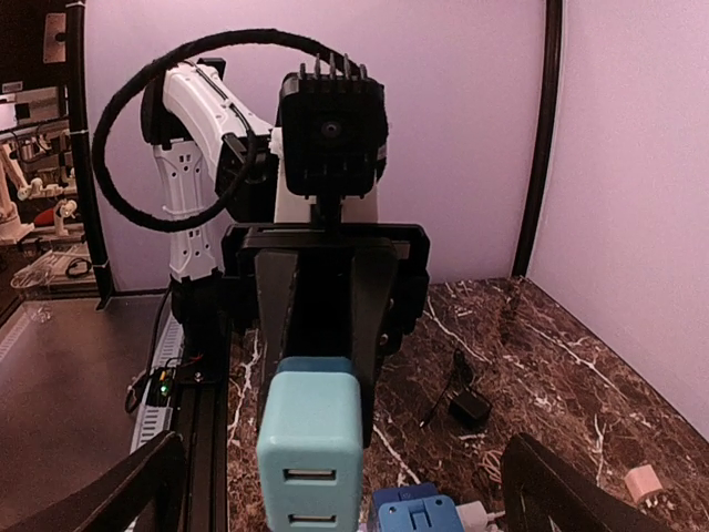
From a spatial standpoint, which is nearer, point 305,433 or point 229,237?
point 305,433

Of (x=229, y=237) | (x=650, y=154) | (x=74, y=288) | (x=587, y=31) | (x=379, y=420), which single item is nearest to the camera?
(x=229, y=237)

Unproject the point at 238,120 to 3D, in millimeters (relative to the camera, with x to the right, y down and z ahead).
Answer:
(-95, -132, 315)

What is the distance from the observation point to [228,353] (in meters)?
0.604

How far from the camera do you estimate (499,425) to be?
0.471m

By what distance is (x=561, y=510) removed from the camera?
0.202ft

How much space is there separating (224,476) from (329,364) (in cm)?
37.5

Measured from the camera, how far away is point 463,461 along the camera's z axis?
41.9 centimetres

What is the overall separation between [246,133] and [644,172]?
2.278 ft

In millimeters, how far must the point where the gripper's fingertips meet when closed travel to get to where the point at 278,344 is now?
52

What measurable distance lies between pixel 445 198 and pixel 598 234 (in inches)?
13.98

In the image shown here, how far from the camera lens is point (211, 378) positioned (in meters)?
0.531

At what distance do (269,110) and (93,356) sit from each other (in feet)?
1.801

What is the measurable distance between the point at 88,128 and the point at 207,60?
0.366m

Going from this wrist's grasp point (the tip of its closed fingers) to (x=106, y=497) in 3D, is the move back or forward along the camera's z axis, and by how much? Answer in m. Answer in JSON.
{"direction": "back", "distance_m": 0.037}

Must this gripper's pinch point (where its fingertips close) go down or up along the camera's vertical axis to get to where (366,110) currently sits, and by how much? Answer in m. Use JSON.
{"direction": "up", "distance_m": 0.105}

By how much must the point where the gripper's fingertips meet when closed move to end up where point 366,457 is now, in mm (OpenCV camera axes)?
(27, 182, 335)

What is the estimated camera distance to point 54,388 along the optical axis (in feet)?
1.520

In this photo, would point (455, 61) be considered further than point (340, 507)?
Yes

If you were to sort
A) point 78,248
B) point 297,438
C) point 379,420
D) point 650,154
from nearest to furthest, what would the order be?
point 297,438 → point 379,420 → point 650,154 → point 78,248

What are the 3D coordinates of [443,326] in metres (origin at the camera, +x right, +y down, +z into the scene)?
(0.188, 0.112, 0.697)

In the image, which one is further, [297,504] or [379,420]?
[379,420]

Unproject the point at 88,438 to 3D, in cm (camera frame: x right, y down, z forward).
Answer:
(-34.7, 23.2, 39.8)

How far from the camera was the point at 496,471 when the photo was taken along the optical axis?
15.74 inches

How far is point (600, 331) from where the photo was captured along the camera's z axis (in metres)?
0.678

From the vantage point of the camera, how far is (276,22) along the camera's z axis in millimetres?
593

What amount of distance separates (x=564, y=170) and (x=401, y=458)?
28.65 inches
